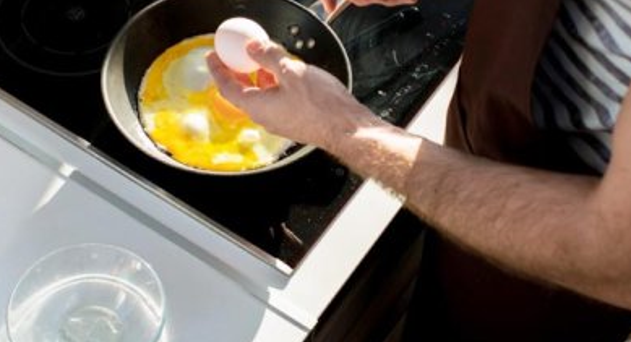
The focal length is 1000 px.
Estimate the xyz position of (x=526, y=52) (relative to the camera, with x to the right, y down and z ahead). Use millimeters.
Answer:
(188, -105, 892)

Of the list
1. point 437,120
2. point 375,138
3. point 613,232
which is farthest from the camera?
point 437,120

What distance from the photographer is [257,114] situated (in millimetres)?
1001

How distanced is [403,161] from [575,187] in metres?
0.16

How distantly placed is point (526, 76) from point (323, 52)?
33cm

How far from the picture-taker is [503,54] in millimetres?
918

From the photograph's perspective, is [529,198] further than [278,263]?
No

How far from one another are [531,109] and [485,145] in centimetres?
8

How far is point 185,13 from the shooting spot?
1.18 meters

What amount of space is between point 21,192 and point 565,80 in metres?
0.56

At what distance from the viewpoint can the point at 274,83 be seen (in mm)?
1099

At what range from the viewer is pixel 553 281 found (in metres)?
0.84

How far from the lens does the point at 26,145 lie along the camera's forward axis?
3.54 feet

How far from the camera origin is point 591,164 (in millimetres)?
954

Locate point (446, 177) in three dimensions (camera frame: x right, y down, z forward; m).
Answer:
(0.12, 0.01, 0.90)

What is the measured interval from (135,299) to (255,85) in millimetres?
279

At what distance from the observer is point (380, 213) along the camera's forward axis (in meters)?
1.06

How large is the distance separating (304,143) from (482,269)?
28 centimetres

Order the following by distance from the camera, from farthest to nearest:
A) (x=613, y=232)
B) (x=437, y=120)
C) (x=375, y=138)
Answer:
(x=437, y=120)
(x=375, y=138)
(x=613, y=232)

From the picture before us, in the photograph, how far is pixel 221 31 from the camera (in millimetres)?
1070

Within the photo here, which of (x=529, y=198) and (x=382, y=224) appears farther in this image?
(x=382, y=224)

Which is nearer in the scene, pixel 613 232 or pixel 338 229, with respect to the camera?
pixel 613 232

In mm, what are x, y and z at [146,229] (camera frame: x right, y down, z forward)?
(-175, 60, 1035)
